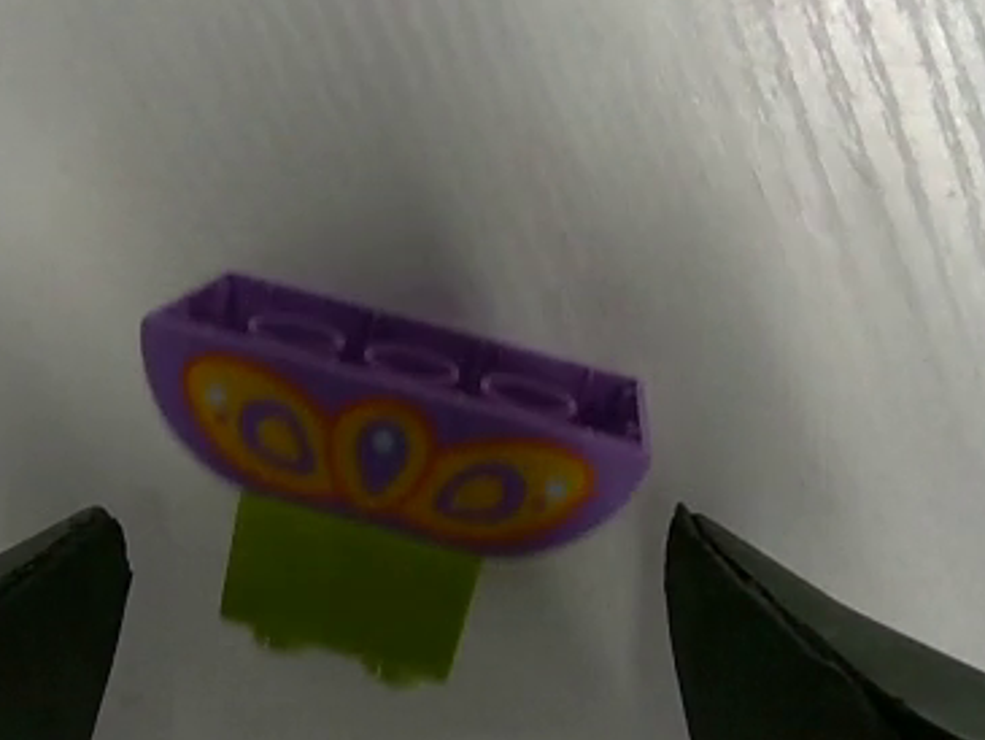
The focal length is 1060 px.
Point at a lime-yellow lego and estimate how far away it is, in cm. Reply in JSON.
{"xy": [352, 592], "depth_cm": 13.5}
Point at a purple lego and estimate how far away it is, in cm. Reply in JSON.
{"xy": [398, 414], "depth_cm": 12.6}
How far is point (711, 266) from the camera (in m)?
0.146
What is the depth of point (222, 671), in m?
0.180
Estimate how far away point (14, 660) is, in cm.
11.5
